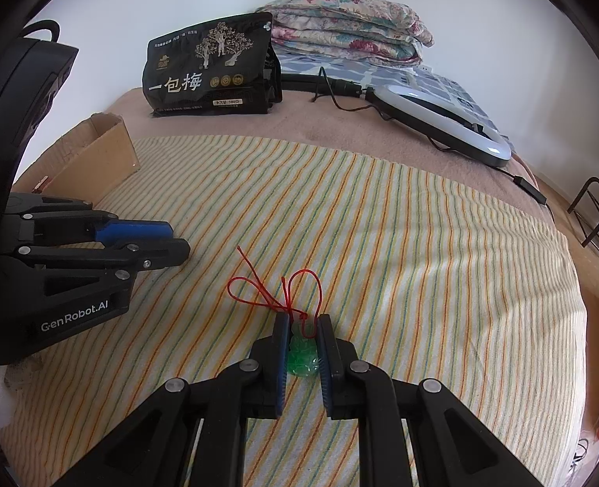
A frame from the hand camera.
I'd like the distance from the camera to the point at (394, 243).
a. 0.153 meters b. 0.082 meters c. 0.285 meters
a
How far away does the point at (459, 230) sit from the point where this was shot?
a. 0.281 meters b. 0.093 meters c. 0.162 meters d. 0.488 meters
c
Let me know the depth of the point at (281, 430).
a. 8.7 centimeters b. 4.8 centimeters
a
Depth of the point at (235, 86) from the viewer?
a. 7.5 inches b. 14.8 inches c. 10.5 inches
c
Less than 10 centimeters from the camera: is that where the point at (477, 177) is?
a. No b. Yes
a
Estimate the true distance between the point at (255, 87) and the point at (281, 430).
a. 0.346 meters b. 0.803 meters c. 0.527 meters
a
